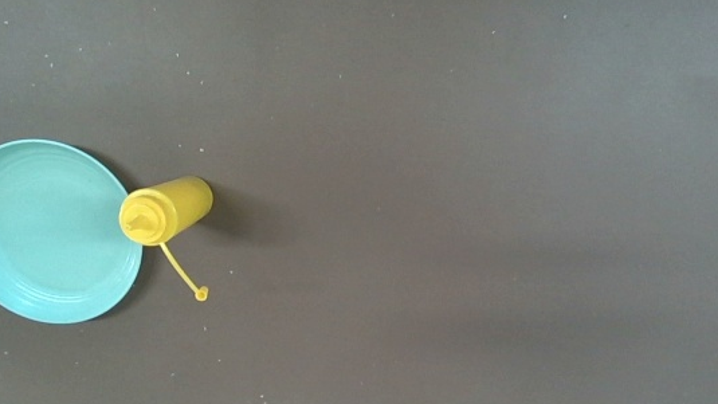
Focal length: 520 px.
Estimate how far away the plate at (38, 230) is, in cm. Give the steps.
Physical span ≈ 19.7 cm
Edge pixels: (18, 142), (69, 322)
Span in pixels = √((69 − 18)² + (322 − 142)²) = 187 px
Depth = focal length × physical span / span in pixels = 520 × 19.7 / 187 = 54.8 cm
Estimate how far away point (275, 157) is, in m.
0.550
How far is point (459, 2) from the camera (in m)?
0.514
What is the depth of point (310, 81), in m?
0.531
